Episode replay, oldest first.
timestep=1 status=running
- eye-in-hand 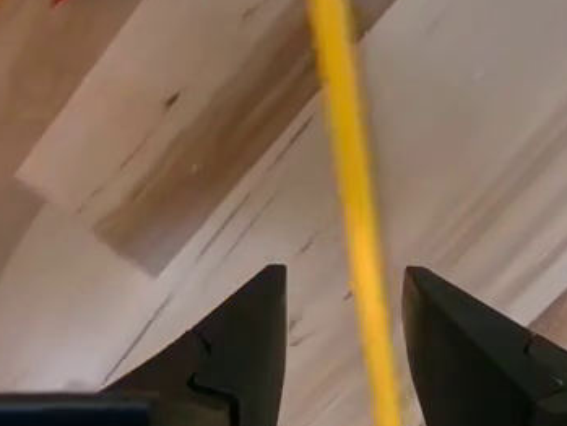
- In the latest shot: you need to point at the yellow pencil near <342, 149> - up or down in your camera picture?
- Up
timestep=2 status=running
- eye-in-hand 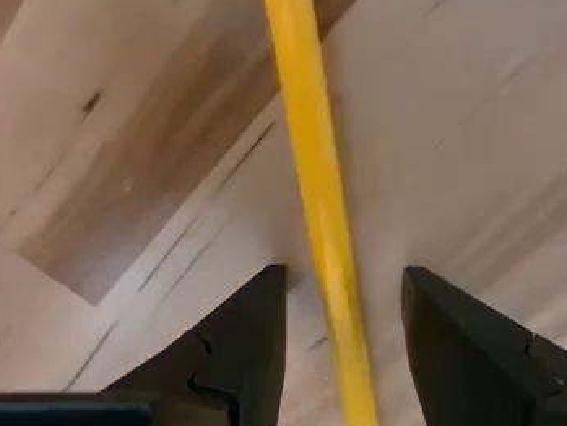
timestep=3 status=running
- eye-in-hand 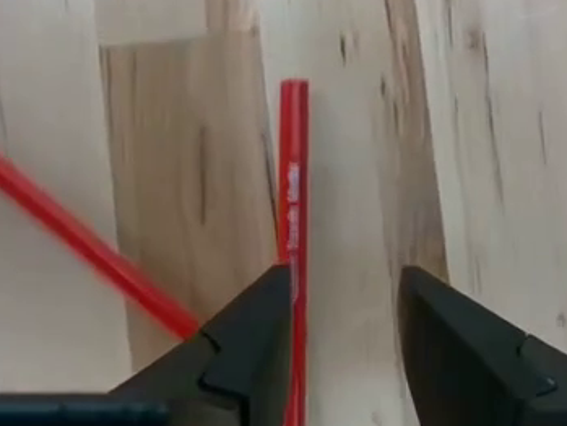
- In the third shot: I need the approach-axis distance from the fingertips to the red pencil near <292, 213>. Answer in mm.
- About 33 mm
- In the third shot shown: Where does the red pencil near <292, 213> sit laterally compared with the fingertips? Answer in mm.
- Left by 14 mm
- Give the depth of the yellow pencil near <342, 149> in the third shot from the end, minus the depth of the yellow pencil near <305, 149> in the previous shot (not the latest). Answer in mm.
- 38 mm
